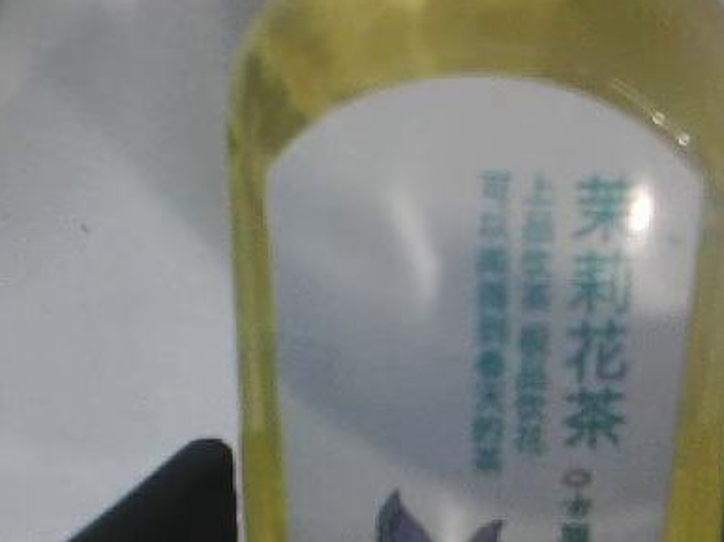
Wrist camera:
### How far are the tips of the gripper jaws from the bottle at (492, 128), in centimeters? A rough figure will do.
6

